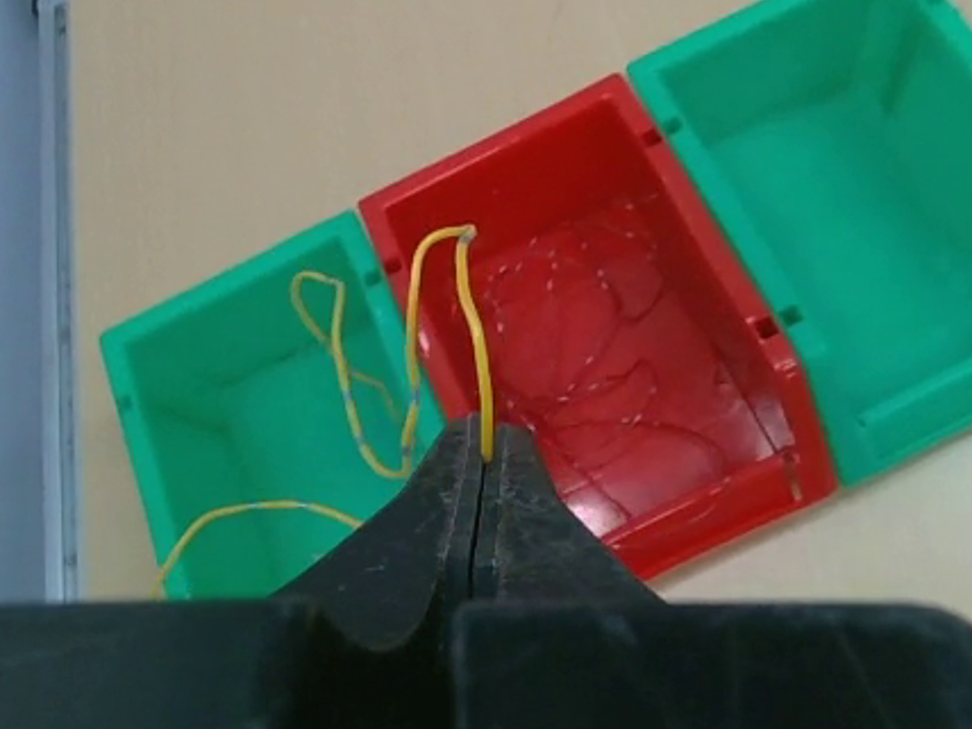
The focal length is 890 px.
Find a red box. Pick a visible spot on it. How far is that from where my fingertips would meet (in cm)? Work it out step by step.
Where the fingertips would meet: at (491, 436), depth ≈ 14.9 cm
Red box: at (643, 359), depth ≈ 39.1 cm
Forward = object depth − fingertip depth = 39.1 − 14.9 = 24.2 cm
Right of the fingertips ≈ 5.7 cm
Down from the fingertips ≈ -0.7 cm
Total distance = √(forward² + right² + down²) = √(24.2² + 5.7² + (-0.7)²) = 24.9 cm
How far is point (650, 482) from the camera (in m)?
0.37
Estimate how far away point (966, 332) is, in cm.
37.0
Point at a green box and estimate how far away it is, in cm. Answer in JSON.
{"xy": [932, 241], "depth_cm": 38.5}
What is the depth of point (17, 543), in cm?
44.4
